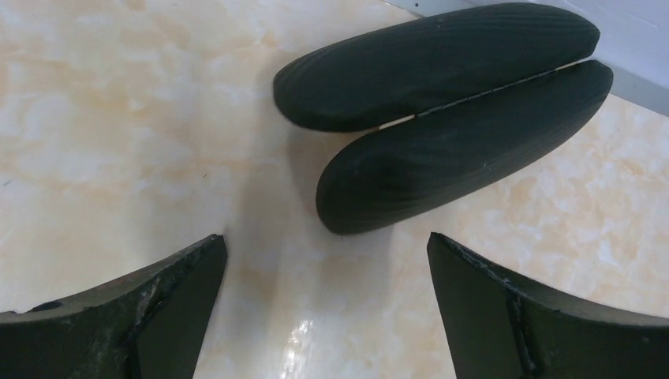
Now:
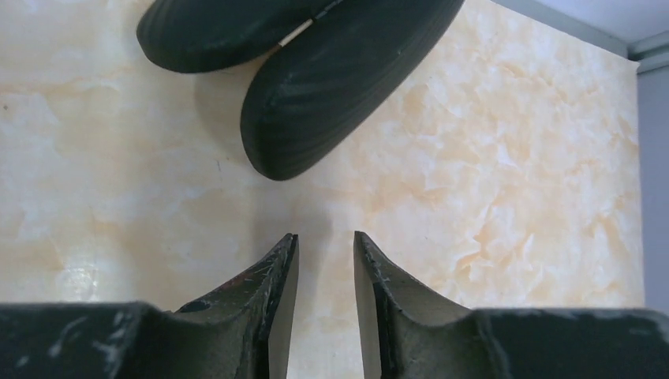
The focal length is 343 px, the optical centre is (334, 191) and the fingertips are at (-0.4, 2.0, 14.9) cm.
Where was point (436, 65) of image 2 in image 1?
[548, 159]
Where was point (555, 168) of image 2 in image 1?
[664, 272]
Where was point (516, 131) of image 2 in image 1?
[624, 229]
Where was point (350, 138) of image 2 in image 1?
[453, 220]
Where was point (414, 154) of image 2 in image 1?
[512, 242]
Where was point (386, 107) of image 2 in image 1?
[493, 196]
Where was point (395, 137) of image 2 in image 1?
[496, 225]
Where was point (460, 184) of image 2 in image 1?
[554, 276]
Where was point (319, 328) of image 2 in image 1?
out of view
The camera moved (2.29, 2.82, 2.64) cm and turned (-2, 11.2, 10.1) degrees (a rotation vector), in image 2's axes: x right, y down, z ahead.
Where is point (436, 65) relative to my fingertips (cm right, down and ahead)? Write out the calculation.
Match in image 1: (548, 159)
Lens distortion: small
With the camera's turn undone = (548, 159) rotated by (2, -11.2, -10.1) degrees = (456, 122)
Shift in y = 122 - 65 = 57 px
Pixels from centre = 122 - 191 = -69 px
Depth = (focal length * move down - pixels from centre * move ahead) / shift = (343 * 2.82 - (-69) * 2.64) / 57 = (967.26 - (-182.16)) / 57 = 1149.42 / 57 = 20.2 cm
Right of the camera = (x - centre x) * depth / focal length = (436 - 334) * 20.2 / 343 = 6.0 cm
Down from the camera = (y - centre y) * depth / focal length = (65 - 191) * 20.2 / 343 = -7.4 cm
From the fingertips = (right, down, depth) - fingertips = (6.0, -7.4, 20.2) - (-0.4, 2.0, 14.9) = (6.4, -9.4, 5.3) cm
Between the fingers? no
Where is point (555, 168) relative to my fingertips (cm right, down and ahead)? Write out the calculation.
Match in image 1: (664, 272)
Lens distortion: small
With the camera's turn undone = (664, 272) rotated by (2, -11.2, -10.1) degrees = (560, 204)
Shift in y = 204 - 168 = 36 px
Pixels from centre = 204 - 191 = 13 px
Depth = (focal length * move down - pixels from centre * move ahead) / shift = (343 * 2.82 - 13 * 2.64) / 36 = (967.26 - 34.32) / 36 = 932.94 / 36 = 25.9 cm
Right of the camera ≈ 16.9 cm
Down from the camera ≈ -1.8 cm
From the fingertips = (right, down, depth) - fingertips = (16.9, -1.8, 25.9) - (-0.4, 2.0, 14.9) = (17.3, -3.8, 11.0) cm
Between the fingers? no
